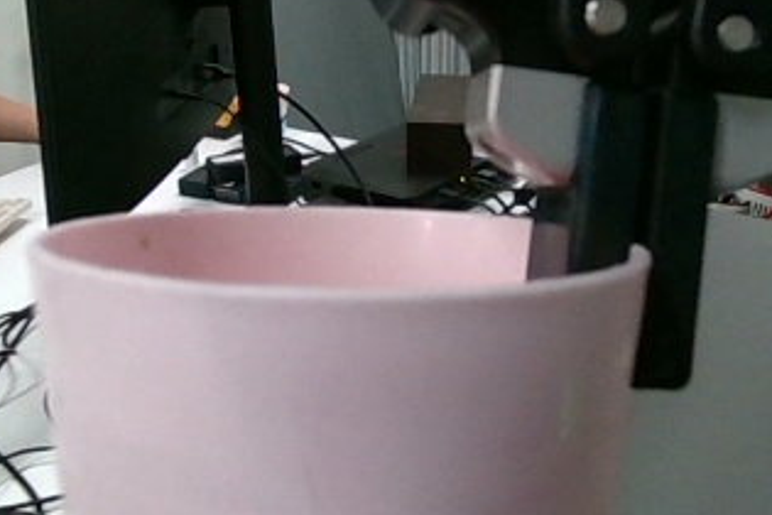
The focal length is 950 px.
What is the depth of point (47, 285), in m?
0.114
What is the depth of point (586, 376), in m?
0.117
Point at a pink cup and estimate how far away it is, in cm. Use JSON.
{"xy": [341, 435], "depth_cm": 10.6}
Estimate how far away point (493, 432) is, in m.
0.110
